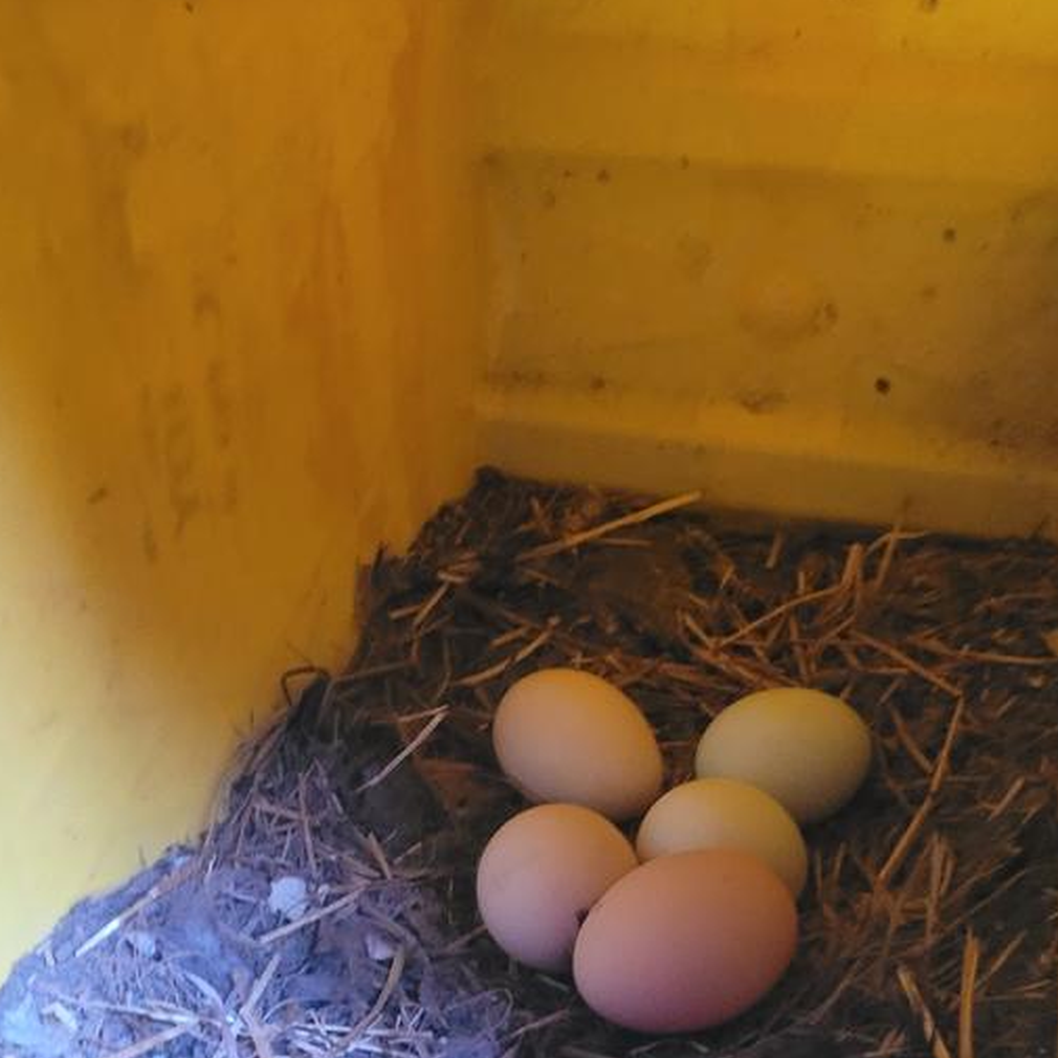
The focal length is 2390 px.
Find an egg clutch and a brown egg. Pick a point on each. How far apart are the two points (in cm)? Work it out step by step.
Egg clutch: at (681, 849), depth ≈ 64.4 cm
Brown egg: at (686, 941), depth ≈ 60.5 cm
Difference in the image plane ≈ 2.1 cm
Depth difference = 64.4 - 60.5 = 3.9 cm
Straight-line distance = √(difference in the image plane² + depth difference²) = √(2.1² + 3.9²) = 4.4 cm
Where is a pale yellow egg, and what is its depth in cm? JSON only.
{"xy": [725, 826], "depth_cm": 64.9}
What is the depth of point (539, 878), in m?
0.633
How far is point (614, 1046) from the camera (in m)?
0.630
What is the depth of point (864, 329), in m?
0.798
